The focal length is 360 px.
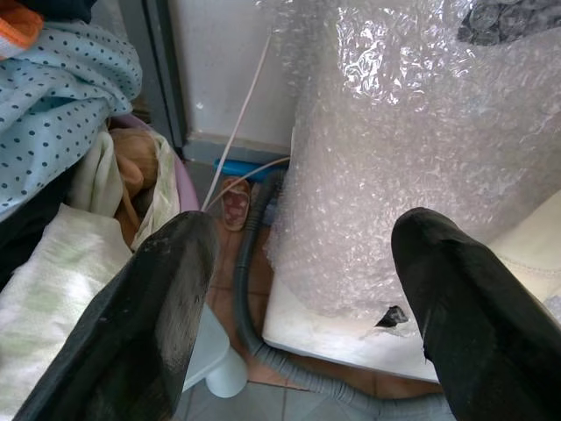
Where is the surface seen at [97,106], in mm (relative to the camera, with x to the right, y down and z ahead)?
(-106, -59, 202)

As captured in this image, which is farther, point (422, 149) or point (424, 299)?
point (422, 149)

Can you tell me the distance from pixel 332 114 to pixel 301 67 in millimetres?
34

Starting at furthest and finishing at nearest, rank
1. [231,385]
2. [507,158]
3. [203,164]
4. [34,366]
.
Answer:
1. [203,164]
2. [231,385]
3. [507,158]
4. [34,366]

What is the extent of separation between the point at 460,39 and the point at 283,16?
0.092m

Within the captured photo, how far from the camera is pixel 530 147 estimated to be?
176mm

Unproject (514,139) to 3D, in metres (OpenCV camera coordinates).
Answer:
(0.114, -0.035, 0.175)

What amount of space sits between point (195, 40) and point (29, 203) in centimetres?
71.2

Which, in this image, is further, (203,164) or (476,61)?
(203,164)

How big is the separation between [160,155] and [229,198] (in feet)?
2.235

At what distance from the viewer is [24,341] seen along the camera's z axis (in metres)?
0.151

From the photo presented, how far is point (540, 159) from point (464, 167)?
3.5cm

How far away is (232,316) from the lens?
0.815 m

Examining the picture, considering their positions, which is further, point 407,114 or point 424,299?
point 407,114

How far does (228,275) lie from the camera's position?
0.869 m

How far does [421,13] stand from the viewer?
0.147 metres

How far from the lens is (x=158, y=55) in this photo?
0.776 m

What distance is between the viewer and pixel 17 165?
0.490 ft

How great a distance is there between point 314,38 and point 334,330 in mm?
452

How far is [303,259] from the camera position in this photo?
0.304 meters

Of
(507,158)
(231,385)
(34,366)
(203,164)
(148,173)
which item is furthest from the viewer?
(203,164)

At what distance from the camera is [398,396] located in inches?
29.70

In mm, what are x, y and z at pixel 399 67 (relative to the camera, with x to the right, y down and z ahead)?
(54, -66, 165)
